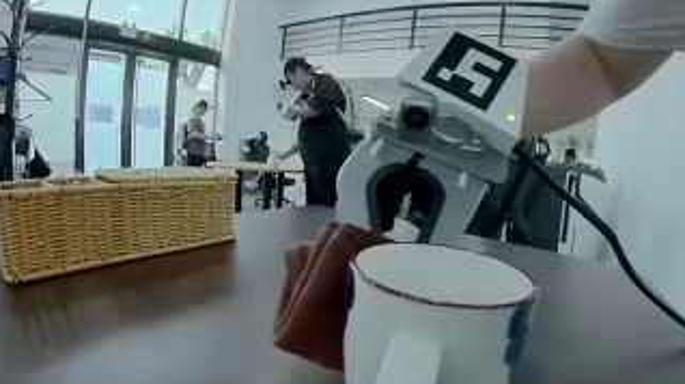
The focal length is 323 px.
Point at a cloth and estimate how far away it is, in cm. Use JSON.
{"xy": [324, 296], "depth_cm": 14.3}
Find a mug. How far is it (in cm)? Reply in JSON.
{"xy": [438, 316], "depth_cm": 10.5}
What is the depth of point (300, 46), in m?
5.546
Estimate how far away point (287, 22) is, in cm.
555.7
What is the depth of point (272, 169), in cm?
266.2
